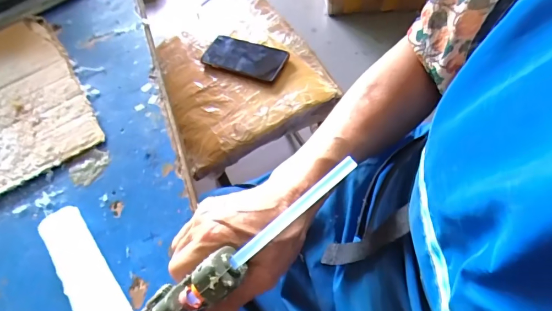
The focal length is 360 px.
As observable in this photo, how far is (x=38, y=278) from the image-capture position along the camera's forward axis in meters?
0.32

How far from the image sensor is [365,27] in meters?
1.43

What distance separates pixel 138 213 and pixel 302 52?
1.578 feet

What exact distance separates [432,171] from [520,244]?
0.278ft

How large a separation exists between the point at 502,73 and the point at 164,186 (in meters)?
0.29

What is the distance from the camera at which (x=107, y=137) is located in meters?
0.39

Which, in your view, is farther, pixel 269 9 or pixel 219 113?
pixel 269 9

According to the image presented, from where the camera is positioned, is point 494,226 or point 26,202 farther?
point 26,202

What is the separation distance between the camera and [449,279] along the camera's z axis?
0.681 ft

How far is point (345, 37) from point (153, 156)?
45.42 inches

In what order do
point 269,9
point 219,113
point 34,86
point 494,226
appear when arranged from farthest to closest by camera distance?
point 269,9
point 219,113
point 34,86
point 494,226

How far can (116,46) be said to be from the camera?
46.4cm

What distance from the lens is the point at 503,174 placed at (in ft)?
0.56

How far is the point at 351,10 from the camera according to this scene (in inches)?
53.10

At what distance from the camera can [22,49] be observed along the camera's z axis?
0.46 m

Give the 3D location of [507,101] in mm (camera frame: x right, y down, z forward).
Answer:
(119, -28, 183)

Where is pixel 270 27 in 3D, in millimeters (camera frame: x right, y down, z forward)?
(-12, -272, 761)

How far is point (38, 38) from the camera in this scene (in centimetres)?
47.1

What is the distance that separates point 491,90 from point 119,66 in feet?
1.32

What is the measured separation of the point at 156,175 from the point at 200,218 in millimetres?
122

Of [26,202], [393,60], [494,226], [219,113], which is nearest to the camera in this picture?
[494,226]

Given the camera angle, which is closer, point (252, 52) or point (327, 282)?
point (327, 282)

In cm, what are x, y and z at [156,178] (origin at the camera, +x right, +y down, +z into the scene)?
(-11.8, 2.3, 35.6)
